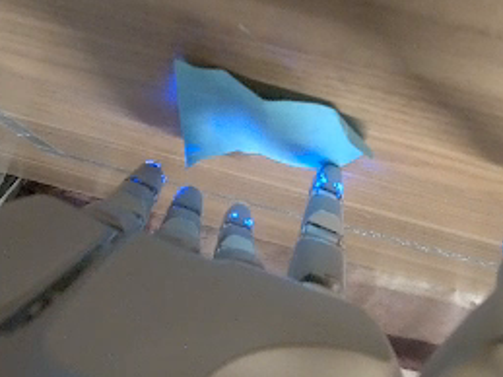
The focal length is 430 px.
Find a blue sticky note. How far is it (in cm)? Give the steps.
Location: (253, 125)
Edge pixels: (174, 108), (360, 157)
Apparent size = sqrt((360 - 174)^2 + (157 - 108)^2) = 192 px
Real size: about 7.3 cm
Distance = focal length * real size / apparent size = 430 * 7.3 / 192 = 16.3 cm
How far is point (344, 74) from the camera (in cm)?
12.5
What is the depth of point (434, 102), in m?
0.128
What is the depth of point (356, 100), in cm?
13.9
